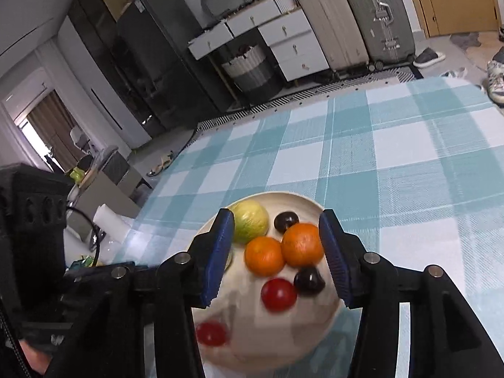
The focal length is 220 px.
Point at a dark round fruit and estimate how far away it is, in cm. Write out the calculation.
Position in the image: (284, 220)
Edge pixels: (275, 228), (295, 212)
Size in the image = sqrt((295 - 275)^2 + (228 - 212)^2) = 26 px
Physical size: about 2.7 cm
Distance from the camera = focal length * physical size / size in the image = 220 * 2.7 / 26 = 22.8 cm
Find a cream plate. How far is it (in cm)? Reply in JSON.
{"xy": [264, 340], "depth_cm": 15.4}
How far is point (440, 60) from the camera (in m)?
1.197
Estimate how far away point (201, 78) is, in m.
1.936
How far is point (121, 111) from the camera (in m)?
2.614
